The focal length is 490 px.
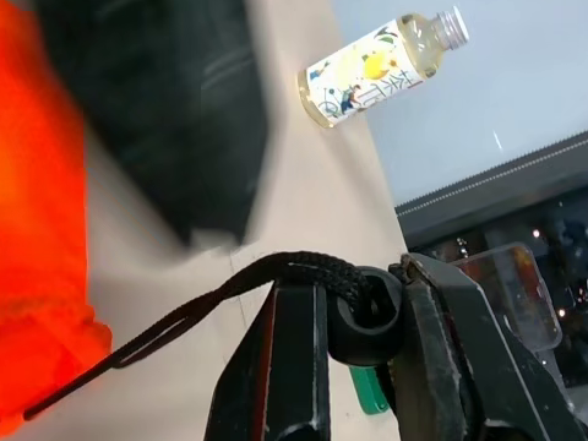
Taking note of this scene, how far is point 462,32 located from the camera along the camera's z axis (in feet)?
1.52

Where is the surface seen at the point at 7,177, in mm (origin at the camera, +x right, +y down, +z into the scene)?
(-112, -17, 192)

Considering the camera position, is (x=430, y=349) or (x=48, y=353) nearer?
(x=430, y=349)

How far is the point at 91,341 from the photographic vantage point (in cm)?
19.7

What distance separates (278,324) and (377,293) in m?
0.02

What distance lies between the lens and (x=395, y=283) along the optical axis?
3.43 inches

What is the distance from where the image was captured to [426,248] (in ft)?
2.73

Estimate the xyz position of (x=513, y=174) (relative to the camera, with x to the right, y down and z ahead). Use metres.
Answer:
(0.340, -0.071, 0.731)

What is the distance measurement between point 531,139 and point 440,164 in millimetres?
140

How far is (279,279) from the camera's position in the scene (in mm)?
87

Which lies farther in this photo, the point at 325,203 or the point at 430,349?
the point at 325,203

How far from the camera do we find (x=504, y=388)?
0.06 meters

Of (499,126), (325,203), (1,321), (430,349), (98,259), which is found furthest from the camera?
(499,126)

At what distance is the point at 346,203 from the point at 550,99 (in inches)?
16.68

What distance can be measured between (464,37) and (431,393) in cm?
47.6

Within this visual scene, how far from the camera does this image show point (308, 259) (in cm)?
8.8

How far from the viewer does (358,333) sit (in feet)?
0.27

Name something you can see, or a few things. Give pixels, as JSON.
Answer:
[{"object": "black drawstring cord", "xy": [172, 319]}]
